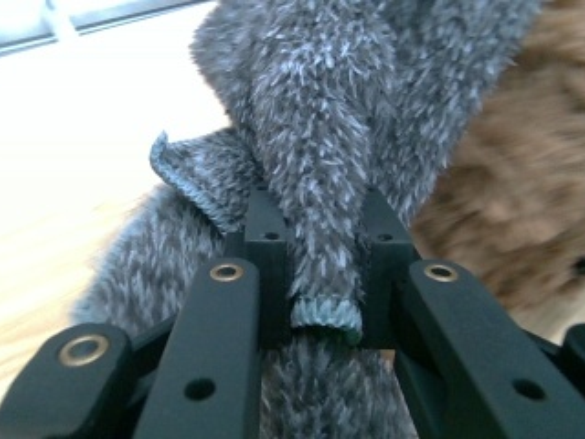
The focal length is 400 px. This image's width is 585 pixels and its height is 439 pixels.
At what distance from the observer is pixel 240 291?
7.1 centimetres

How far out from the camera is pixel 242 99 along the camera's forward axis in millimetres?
115

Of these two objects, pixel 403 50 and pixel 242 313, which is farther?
pixel 403 50

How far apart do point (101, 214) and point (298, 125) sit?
0.671ft

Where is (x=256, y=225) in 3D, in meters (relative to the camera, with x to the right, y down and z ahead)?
(-0.008, 0.001, 0.088)

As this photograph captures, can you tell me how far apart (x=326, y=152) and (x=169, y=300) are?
0.065 meters

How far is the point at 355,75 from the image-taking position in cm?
10.1

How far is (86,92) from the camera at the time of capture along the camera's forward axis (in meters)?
0.331

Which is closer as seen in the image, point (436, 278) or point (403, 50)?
point (436, 278)

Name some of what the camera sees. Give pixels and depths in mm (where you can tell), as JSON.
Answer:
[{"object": "plush toy", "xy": [558, 165]}, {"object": "grey cloth", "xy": [311, 138], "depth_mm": 95}]

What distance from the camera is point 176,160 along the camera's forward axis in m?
0.127

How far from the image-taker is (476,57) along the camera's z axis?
0.108m

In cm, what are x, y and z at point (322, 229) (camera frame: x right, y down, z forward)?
(0.7, 0.2, 8.8)

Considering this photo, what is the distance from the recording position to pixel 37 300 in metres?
0.218

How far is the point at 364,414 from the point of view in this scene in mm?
83

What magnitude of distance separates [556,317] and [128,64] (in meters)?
0.386

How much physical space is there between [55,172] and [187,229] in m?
0.200

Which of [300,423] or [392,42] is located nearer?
[300,423]
